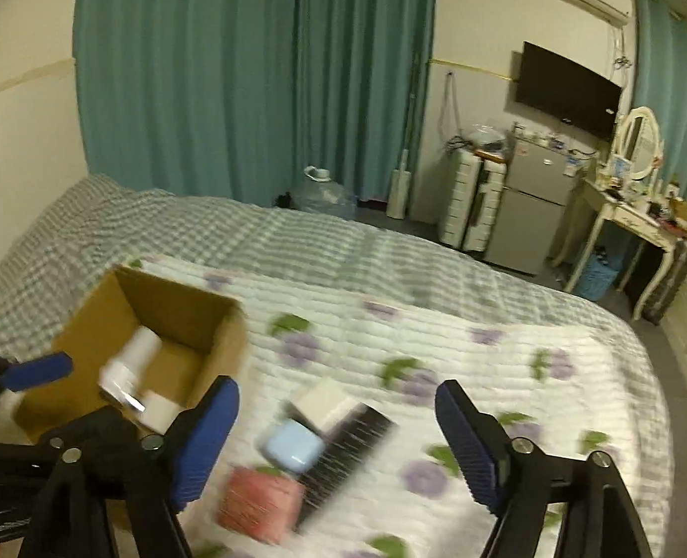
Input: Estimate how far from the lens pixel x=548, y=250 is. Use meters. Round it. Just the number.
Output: 1.60
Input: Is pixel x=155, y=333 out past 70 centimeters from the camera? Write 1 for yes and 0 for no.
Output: 0
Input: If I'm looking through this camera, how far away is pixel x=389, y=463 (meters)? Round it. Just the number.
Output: 0.27
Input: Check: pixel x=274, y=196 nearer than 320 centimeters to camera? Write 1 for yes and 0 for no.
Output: 1
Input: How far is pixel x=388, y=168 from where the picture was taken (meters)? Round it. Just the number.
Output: 2.11
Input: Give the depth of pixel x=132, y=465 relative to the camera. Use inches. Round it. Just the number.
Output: 2
